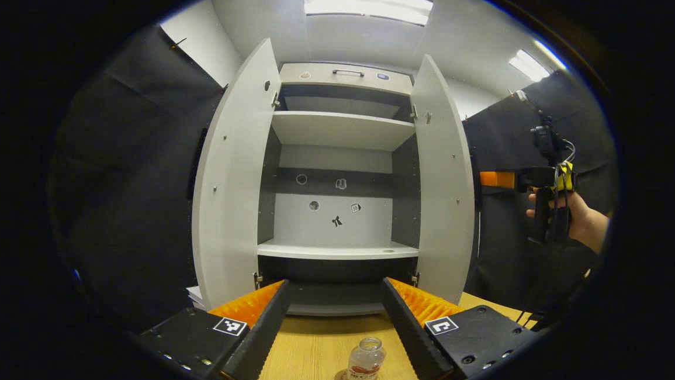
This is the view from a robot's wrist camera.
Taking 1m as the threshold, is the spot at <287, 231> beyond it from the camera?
no
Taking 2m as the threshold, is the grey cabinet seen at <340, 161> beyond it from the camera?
no
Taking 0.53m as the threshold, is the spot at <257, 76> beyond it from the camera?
no
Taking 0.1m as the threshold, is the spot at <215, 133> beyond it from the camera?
yes
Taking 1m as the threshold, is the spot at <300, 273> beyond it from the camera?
no
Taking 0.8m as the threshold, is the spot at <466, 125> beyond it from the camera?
yes
